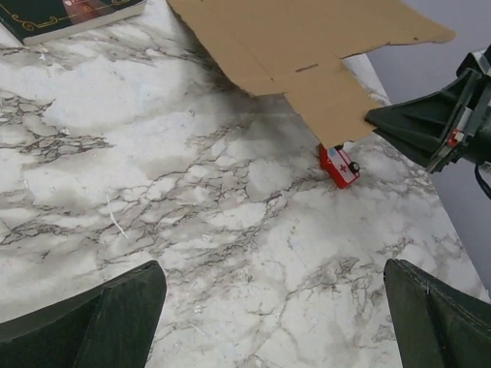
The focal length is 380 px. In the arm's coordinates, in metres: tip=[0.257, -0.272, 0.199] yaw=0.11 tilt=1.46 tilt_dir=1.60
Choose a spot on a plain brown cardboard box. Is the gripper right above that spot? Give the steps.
Plain brown cardboard box: pixel (277, 37)
Where the gripper would land: (130, 356)
Error right in the image ≈ 0.071 m
Error up in the image ≈ 0.365 m
Image right, in the arm's axes = (cos(yaw), sin(yaw)) = (cos(0.11), sin(0.11)) = (0.994, 0.110)
Image up, in the arm's axes = (-sin(yaw), cos(yaw)) = (-0.110, 0.994)
Move = error right * image right + error up * image up = 0.071 * (0.994, 0.110) + 0.365 * (-0.110, 0.994) = (0.030, 0.371) m
Target = tip + move = (0.257, -0.272) + (0.030, 0.371) = (0.287, 0.099) m
Distance to move = sqrt(0.030^2 + 0.371^2) = 0.372 m
Lined up (within 0.02 m)? 0.372 >= 0.02, so no
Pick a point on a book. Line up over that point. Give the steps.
Book: pixel (41, 13)
Where the gripper would land: (130, 356)
Error right in the image ≈ -0.143 m
Error up in the image ≈ 0.271 m
Image right, in the arm's axes = (cos(yaw), sin(yaw)) = (cos(0.11), sin(0.11)) = (0.994, 0.110)
Image up, in the arm's axes = (-sin(yaw), cos(yaw)) = (-0.110, 0.994)
Move = error right * image right + error up * image up = -0.143 * (0.994, 0.110) + 0.271 * (-0.110, 0.994) = (-0.172, 0.254) m
Target = tip + move = (0.257, -0.272) + (-0.172, 0.254) = (0.085, -0.018) m
Distance to move = sqrt((-0.172)^2 + 0.254^2) = 0.307 m
Lined up to begin with (within 0.02 m)? 0.307 >= 0.02, so no
